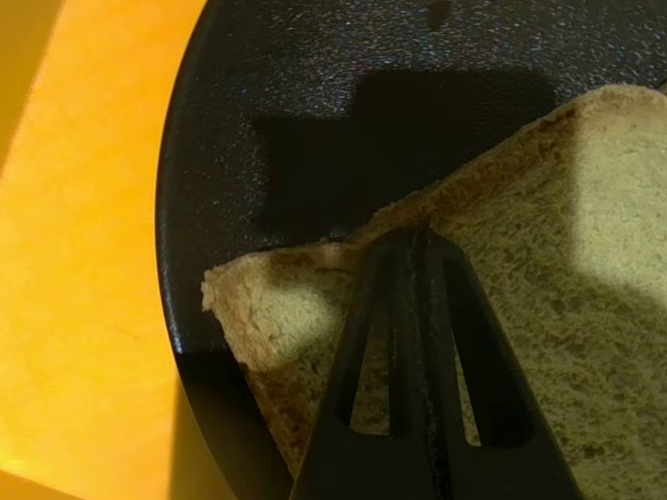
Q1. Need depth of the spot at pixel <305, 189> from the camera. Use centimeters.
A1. That's 13.5 centimeters.

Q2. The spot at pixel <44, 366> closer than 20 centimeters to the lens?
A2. Yep.

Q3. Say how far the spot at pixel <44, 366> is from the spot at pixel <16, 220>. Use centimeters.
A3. Estimated: 3.3 centimeters.

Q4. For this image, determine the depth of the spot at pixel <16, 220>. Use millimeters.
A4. 141 millimeters, roughly.

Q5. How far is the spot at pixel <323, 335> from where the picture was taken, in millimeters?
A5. Close to 121 millimeters.

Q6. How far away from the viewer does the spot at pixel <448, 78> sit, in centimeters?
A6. Looks like 14.0 centimeters.

